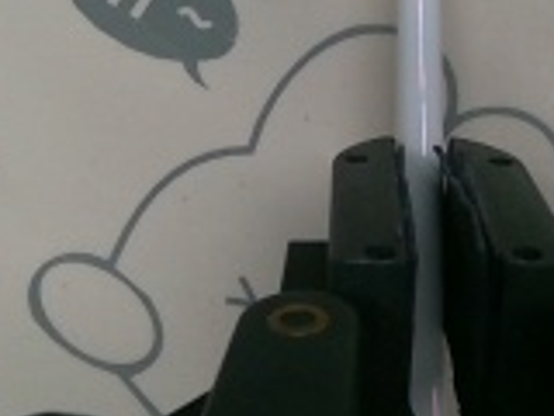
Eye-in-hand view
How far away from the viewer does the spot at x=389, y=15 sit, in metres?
0.117
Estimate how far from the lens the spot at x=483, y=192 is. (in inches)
3.4
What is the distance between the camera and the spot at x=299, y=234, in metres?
0.114
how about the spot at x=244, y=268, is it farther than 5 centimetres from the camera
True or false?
True
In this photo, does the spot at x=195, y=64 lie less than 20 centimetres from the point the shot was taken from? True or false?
True
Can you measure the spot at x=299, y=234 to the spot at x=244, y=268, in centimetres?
1.0
